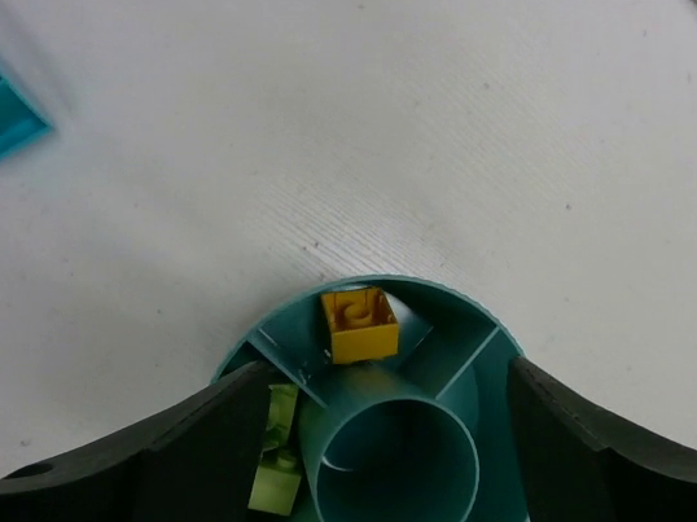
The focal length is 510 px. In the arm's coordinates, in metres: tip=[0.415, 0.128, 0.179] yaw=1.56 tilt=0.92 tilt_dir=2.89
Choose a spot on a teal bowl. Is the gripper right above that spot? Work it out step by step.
Teal bowl: at (410, 509)
Going straight down, the gripper lands at: (338, 350)
Offset right in the image ~ 0.026 m
Offset up in the image ~ -0.066 m
Image right, in the arm's axes = (cos(yaw), sin(yaw)) = (cos(1.56), sin(1.56)) = (0.011, 1.000)
Image up, in the arm's axes = (-sin(yaw), cos(yaw)) = (-1.000, 0.011)
Move = offset right * image right + offset up * image up = 0.026 * (0.011, 1.000) + (-0.066) * (-1.000, 0.011) = (0.066, 0.025) m
Target = tip + move = (0.415, 0.128) + (0.066, 0.025) = (0.481, 0.153) m
Distance to move = sqrt(0.066**2 + 0.025**2) = 0.071 m
Lined up (within 0.02 m)? 0.071 >= 0.02, so no
